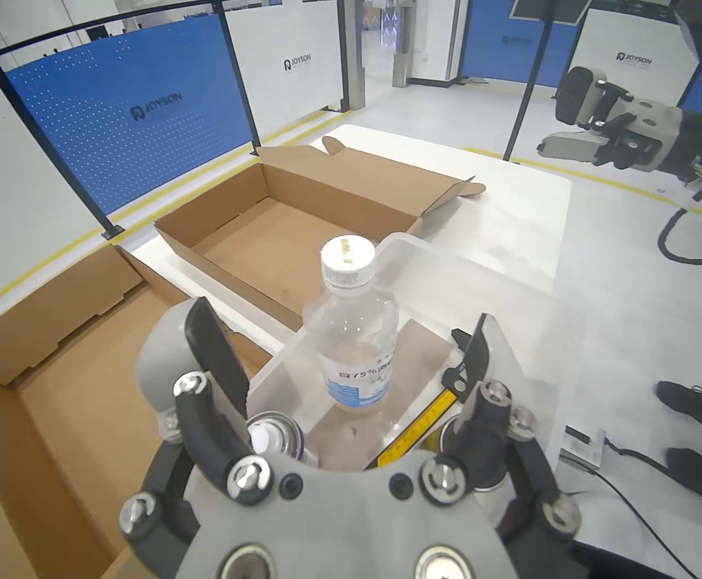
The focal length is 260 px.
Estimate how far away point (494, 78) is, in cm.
347.8
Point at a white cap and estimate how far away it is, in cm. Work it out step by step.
Location: (347, 256)
Endpoints: (321, 265), (374, 259)
Span in pixels = sqrt((374 - 321)^2 + (265 - 259)^2) = 53 px
True span ≈ 2.9 cm
Depth = focal length * true span / span in pixels = 260 * 2.9 / 53 = 14.2 cm
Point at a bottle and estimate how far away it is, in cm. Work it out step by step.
Location: (352, 320)
Endpoints: (312, 339), (397, 307)
Span in pixels = sqrt((397 - 312)^2 + (339 - 307)^2) = 91 px
True span ≈ 6.3 cm
Depth = focal length * true span / span in pixels = 260 * 6.3 / 91 = 18.0 cm
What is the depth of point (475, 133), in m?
2.532
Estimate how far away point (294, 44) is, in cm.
230.9
